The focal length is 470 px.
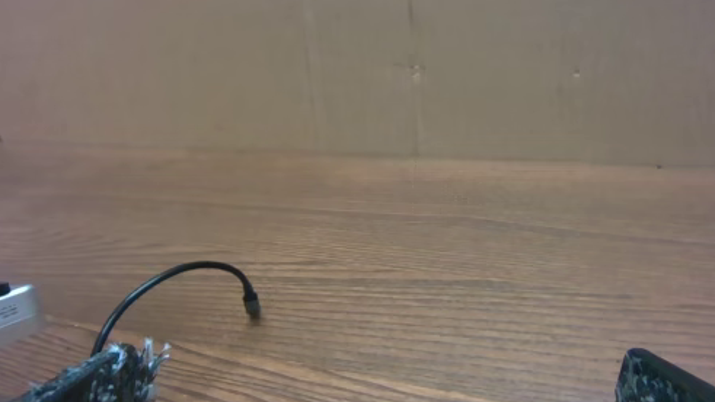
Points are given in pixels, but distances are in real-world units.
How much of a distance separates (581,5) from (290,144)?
427 mm

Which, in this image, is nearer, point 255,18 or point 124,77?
point 255,18

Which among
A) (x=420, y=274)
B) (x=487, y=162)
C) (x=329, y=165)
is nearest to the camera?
(x=420, y=274)

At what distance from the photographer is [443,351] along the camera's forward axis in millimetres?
331

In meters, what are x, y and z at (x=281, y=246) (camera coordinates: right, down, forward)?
(-0.075, 0.046, 0.481)

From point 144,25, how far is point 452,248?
1.865ft

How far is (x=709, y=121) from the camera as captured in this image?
1.649 feet

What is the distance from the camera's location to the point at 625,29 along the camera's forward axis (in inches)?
19.48

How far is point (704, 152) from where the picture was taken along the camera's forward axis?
51.9cm

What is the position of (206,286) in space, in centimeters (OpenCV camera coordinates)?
(-13.6, 7.7, 43.7)

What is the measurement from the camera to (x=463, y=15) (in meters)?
0.548

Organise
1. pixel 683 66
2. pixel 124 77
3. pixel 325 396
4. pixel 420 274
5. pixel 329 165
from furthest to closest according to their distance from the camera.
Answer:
1. pixel 124 77
2. pixel 329 165
3. pixel 683 66
4. pixel 420 274
5. pixel 325 396

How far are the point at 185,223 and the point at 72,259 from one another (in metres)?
0.115

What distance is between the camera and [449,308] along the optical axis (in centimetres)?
37.0

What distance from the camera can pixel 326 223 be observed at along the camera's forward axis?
1.683 feet

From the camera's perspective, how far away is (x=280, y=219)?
0.532m

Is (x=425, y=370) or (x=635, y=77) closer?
(x=425, y=370)

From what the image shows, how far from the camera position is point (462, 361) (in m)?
0.321

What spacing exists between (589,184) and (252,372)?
409mm

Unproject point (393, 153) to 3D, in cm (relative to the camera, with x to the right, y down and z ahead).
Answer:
(5.2, -6.6, 66.0)

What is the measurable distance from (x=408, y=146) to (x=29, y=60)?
0.661 metres

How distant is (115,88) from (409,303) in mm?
645
